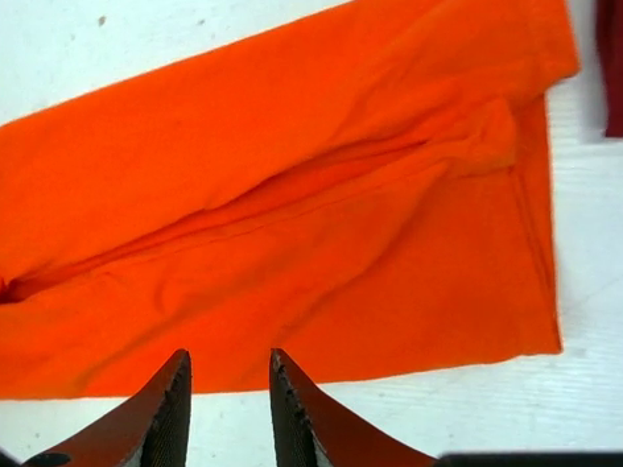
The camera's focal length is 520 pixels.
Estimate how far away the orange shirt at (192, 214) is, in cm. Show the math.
Real size ≈ 20.8 cm
Opposite edges: (172, 65), (217, 391)
Size in pixels = √((217 − 172)² + (391 − 65)²) = 329 px
Depth = focal length × real size ÷ size in pixels = 520 × 20.8 ÷ 329 = 32.9 cm
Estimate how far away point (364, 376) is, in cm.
30.8
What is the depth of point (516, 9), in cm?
23.9
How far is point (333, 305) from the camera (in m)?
0.307
